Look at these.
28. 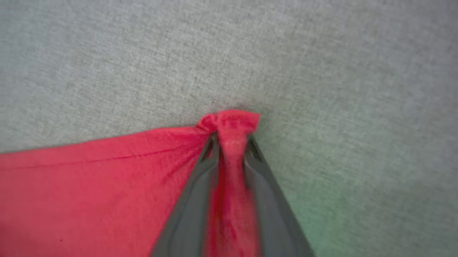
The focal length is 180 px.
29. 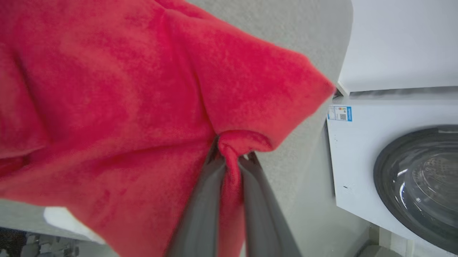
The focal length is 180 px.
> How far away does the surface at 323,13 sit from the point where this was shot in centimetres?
24.0 centimeters
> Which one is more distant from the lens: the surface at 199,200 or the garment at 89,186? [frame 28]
the garment at 89,186
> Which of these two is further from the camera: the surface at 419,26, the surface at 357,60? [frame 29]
the surface at 357,60
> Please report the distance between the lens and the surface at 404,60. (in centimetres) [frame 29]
57.2 centimeters
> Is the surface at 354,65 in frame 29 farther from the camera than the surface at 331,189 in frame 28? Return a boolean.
true
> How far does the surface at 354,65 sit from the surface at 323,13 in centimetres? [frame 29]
59.0 centimeters
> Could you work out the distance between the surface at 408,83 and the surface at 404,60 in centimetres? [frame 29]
13.5 centimeters
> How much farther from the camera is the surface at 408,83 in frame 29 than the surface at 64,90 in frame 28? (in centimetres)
55.2 centimeters
